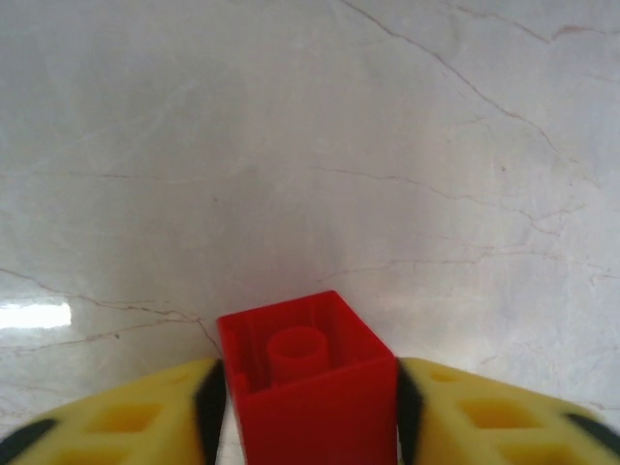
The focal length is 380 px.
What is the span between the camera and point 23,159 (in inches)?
2.80

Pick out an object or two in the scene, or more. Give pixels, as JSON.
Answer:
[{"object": "red brick", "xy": [308, 372]}]

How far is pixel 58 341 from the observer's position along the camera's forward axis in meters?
0.082

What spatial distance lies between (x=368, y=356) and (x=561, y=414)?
0.112 ft

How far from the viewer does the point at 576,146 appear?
0.367 ft

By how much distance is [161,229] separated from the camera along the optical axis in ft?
0.271

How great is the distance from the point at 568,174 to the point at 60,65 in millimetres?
133

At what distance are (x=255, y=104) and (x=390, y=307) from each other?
0.215 feet

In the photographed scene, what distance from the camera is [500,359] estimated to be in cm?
12.8

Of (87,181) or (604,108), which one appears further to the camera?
(604,108)

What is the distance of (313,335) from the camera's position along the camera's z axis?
85mm

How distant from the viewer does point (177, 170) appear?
80 millimetres

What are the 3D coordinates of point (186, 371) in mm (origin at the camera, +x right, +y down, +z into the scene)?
(-25, 29, 80)

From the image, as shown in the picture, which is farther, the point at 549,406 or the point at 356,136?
the point at 356,136

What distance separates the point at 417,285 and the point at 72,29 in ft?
0.324

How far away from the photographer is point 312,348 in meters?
0.084

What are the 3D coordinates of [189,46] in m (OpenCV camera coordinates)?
(-0.023, -0.037, 0.074)

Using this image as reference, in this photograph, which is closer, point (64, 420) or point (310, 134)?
point (64, 420)
